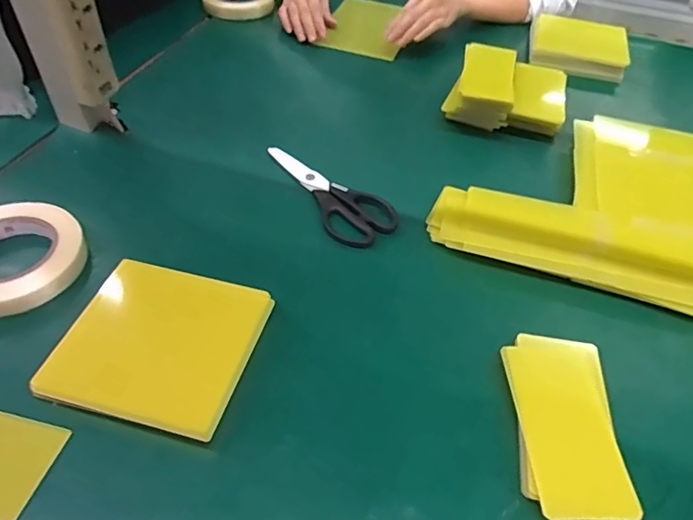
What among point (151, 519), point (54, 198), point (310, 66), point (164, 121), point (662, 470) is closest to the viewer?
point (151, 519)

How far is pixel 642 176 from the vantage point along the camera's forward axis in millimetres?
585

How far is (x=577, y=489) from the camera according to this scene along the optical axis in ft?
1.177

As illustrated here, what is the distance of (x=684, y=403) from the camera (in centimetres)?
43.4

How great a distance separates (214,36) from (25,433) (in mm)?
644

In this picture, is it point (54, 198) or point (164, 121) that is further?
point (164, 121)

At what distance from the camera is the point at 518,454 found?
387mm

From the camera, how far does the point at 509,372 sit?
1.383 ft

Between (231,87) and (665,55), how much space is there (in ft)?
2.541

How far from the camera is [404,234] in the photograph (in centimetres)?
53.2

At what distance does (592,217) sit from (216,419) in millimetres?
423

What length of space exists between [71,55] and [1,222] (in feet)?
0.579

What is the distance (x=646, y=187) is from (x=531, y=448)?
0.358 meters

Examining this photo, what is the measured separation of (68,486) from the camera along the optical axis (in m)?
0.360

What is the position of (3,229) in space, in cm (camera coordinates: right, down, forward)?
(-31.9, -2.9, 49.1)

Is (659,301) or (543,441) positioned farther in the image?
(659,301)

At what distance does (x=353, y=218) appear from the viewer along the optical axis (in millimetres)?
542

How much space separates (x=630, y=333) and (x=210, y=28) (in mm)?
732

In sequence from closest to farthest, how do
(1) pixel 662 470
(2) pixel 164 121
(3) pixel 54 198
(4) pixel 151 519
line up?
(4) pixel 151 519 < (1) pixel 662 470 < (3) pixel 54 198 < (2) pixel 164 121

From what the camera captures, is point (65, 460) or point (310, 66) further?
point (310, 66)

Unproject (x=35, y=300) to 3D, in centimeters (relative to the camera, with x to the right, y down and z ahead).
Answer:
(-26.5, 3.5, 45.1)

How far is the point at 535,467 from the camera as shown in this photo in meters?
0.368

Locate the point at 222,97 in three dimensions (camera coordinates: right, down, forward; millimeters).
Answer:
(-174, -231, 735)
